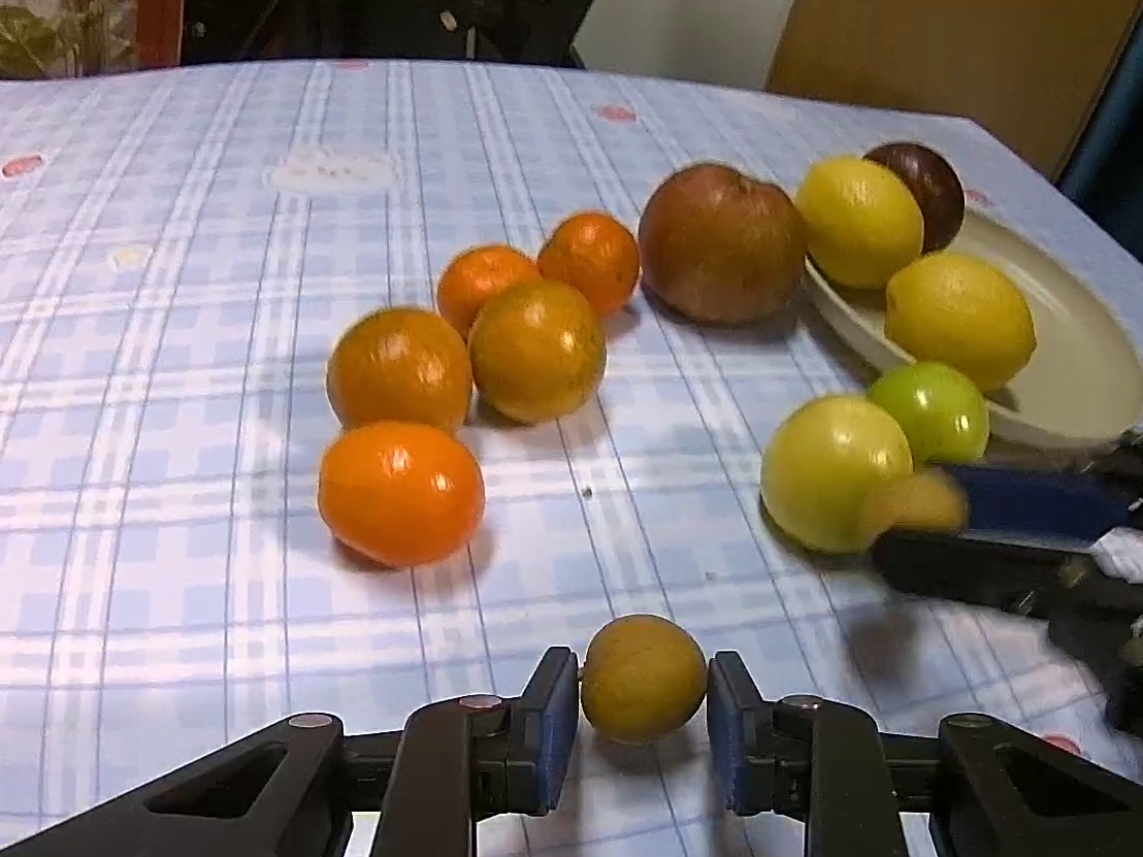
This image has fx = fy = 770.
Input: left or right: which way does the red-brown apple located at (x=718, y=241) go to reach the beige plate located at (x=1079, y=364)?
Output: Right
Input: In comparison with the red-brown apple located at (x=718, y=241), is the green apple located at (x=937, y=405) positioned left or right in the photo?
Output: Right
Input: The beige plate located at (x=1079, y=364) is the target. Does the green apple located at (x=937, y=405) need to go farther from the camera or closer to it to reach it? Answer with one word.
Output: Farther
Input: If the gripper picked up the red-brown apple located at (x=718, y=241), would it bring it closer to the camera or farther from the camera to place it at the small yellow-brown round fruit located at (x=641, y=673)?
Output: Closer
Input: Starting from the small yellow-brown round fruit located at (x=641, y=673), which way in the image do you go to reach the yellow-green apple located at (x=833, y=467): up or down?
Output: Up
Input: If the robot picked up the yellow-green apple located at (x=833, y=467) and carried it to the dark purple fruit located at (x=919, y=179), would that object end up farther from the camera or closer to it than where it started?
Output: Farther
